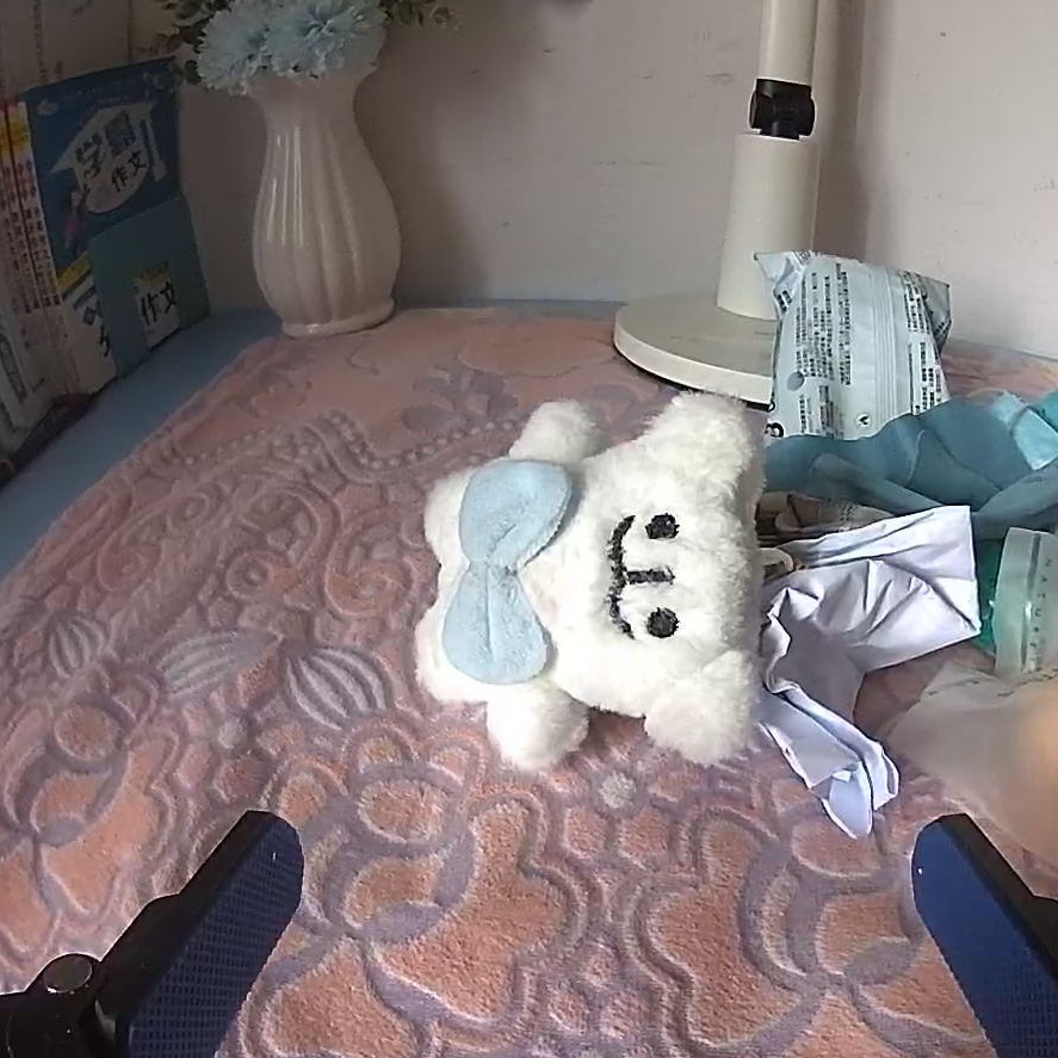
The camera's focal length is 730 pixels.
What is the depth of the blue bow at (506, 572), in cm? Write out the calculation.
Real span ≈ 4.8 cm
Opposite edges: (490, 683), (523, 460)
Span in the image = √((523 - 490)² + (683 - 460)²) = 225 px
Distance = focal length × real span / span in the image = 730 × 4.8 / 225 = 15.6 cm
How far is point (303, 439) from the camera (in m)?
0.274
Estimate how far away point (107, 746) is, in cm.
16.2
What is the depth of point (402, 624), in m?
0.202
